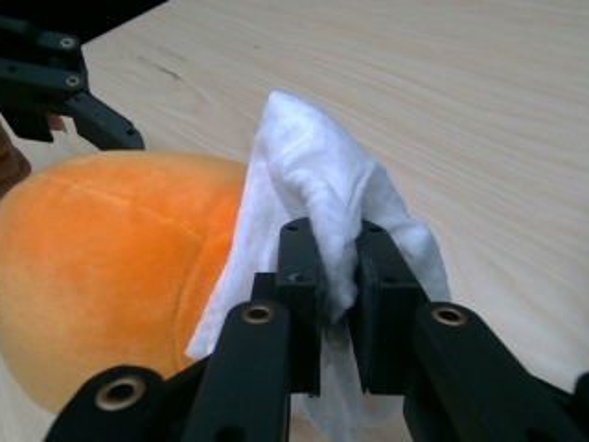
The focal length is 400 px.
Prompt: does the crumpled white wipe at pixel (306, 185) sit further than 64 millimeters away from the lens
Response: Yes

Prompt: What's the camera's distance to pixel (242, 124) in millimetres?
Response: 321 millimeters, roughly.

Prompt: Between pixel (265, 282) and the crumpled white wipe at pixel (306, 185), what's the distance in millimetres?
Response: About 31 millimeters apart.

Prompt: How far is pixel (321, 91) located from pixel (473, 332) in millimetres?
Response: 295 millimeters

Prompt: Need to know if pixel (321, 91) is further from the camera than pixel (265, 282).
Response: Yes

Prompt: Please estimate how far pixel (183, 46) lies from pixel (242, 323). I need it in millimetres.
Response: They're about 441 millimeters apart.

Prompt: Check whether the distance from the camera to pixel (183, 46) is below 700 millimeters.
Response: Yes

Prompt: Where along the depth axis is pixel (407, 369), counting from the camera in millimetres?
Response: 74 millimeters from the camera.

